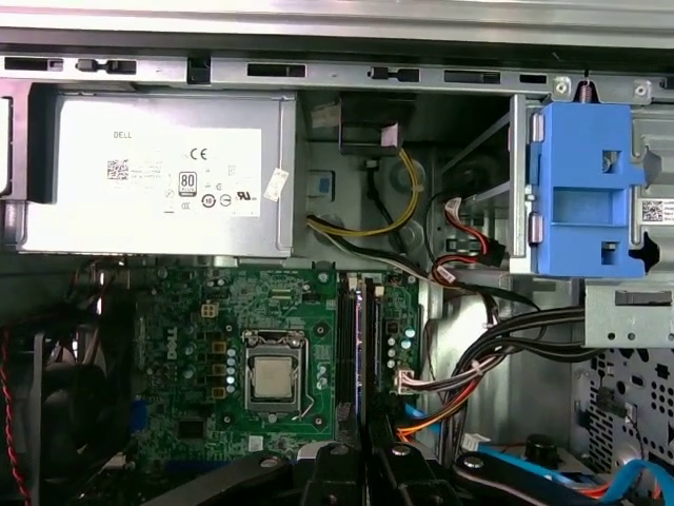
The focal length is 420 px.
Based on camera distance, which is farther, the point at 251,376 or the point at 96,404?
the point at 251,376

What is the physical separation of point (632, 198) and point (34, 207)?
0.288 meters

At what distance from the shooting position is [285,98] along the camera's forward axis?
0.202 metres

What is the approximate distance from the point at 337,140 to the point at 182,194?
0.599ft

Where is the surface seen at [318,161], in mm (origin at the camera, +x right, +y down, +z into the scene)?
(-14, -82, 355)

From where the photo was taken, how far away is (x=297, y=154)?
0.213 meters

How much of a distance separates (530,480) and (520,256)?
0.395 feet

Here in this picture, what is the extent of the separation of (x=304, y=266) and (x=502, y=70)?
21.0 centimetres

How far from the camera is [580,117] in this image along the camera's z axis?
0.192 metres

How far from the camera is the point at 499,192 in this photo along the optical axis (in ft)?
0.755

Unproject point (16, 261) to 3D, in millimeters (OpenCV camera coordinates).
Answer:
(-161, 2, 208)

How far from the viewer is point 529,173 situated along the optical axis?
0.656 feet

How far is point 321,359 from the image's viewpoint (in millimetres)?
342

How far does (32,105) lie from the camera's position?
192mm

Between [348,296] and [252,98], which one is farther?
[348,296]

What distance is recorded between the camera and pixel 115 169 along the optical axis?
20.1 centimetres

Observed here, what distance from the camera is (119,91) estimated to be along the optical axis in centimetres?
19.9

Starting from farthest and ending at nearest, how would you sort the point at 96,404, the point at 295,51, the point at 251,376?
the point at 251,376 > the point at 96,404 > the point at 295,51

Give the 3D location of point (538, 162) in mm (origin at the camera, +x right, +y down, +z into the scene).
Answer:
(98, -46, 200)

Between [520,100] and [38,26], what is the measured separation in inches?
8.80

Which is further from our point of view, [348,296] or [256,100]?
[348,296]

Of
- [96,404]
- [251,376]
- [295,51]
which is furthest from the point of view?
[251,376]

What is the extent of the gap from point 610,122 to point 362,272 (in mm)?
199
